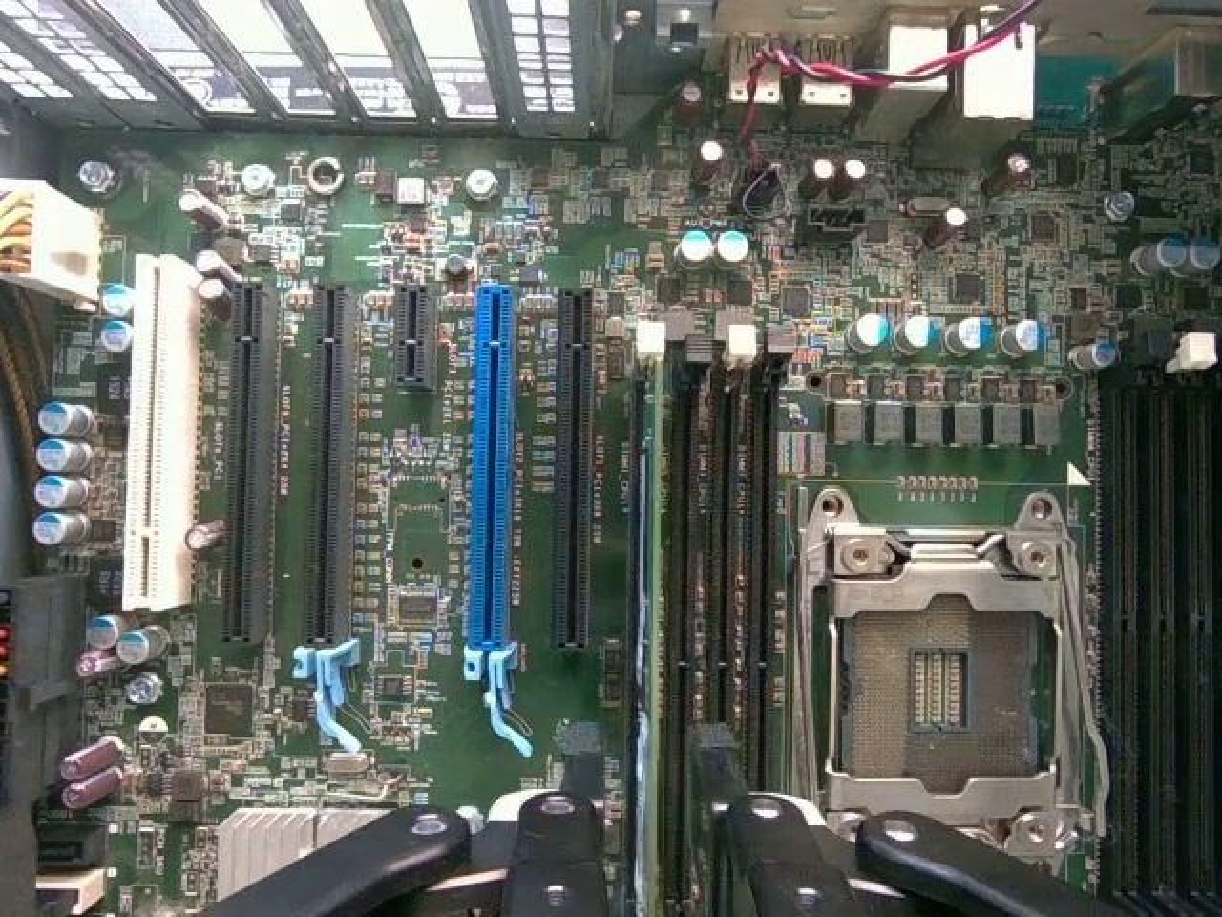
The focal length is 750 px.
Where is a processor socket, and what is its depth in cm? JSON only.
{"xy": [944, 669], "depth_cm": 19.7}
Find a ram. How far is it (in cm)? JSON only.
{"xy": [653, 574], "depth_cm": 19.0}
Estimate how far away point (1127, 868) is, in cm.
19.6
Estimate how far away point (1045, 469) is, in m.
0.202
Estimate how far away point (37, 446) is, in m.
0.192
